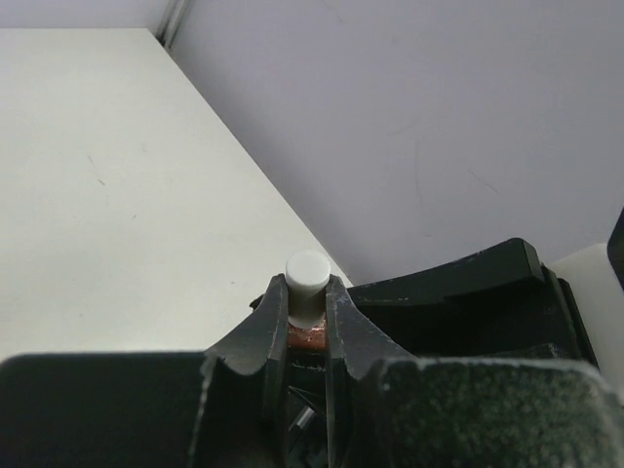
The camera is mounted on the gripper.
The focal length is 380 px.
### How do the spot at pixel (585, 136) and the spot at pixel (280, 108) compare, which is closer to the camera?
the spot at pixel (585, 136)

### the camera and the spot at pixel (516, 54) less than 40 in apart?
yes

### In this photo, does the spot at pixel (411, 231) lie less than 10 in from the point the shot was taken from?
no

